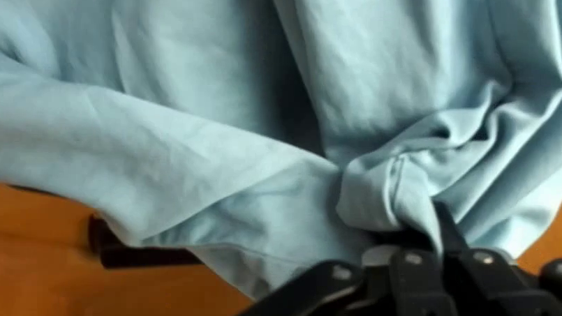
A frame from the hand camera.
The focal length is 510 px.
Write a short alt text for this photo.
A robot gripper holds bunched light blue fabric above an orange-brown surface.

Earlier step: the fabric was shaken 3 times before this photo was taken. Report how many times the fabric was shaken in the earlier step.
The fabric was shaken 3 times.

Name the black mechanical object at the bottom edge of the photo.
a robot gripper

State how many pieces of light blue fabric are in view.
There is one piece of light blue fabric.

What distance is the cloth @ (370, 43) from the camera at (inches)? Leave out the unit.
6.1

